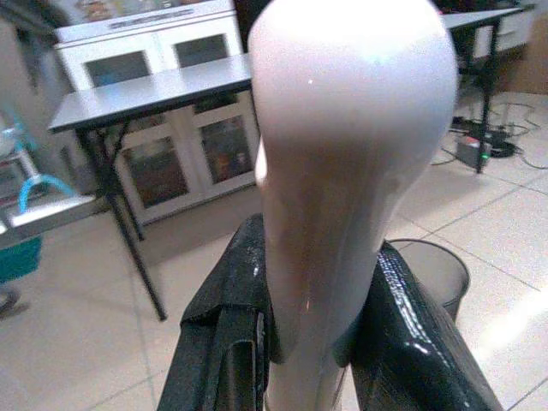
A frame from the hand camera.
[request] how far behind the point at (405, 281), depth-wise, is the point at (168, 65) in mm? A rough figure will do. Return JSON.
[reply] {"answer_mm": 1228}
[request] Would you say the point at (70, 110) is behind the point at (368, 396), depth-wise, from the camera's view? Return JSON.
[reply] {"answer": true}
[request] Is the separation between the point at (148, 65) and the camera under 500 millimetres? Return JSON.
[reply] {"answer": false}
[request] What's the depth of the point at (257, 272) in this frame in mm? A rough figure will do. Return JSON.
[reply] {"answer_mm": 65}
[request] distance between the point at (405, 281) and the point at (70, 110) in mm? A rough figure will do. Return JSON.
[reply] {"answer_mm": 1062}
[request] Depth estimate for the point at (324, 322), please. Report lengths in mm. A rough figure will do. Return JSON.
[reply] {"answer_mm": 61}
